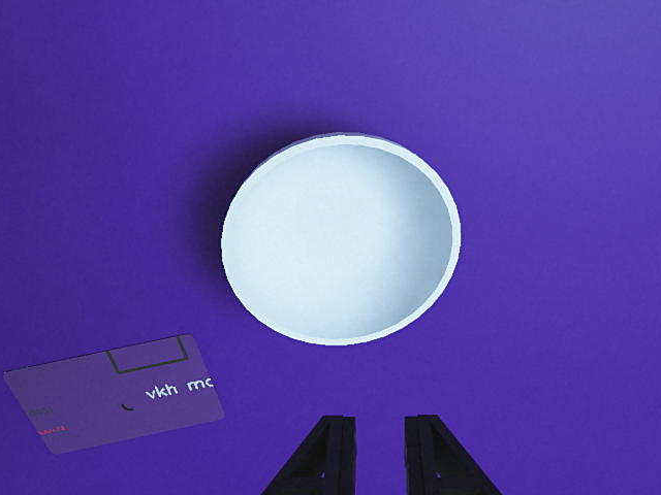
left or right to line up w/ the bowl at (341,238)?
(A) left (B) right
A
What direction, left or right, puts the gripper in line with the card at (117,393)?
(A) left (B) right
A
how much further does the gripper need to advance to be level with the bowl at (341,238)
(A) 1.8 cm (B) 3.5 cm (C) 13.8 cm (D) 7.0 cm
C
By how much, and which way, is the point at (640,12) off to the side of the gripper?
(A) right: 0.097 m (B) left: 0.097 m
A
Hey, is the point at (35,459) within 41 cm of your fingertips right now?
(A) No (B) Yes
B
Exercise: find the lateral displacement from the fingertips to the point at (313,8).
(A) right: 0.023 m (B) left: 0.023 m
B
